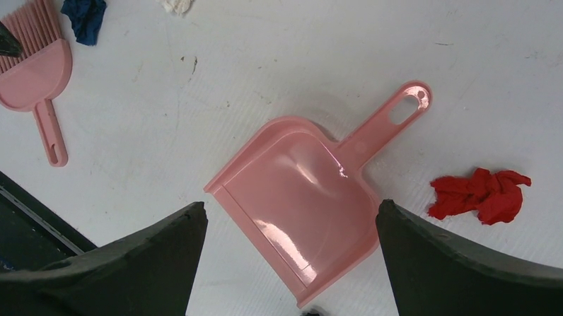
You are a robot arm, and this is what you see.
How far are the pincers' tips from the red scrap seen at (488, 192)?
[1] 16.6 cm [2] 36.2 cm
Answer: [1]
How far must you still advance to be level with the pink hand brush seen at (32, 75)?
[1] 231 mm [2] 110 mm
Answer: [1]
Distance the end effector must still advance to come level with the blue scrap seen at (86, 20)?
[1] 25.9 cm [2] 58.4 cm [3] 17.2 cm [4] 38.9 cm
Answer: [1]
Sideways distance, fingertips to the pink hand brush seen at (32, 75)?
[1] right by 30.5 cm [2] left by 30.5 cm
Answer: [2]
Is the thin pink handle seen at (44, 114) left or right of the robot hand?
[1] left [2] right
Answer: [1]
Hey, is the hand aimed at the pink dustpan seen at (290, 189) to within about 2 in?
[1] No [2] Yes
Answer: [1]
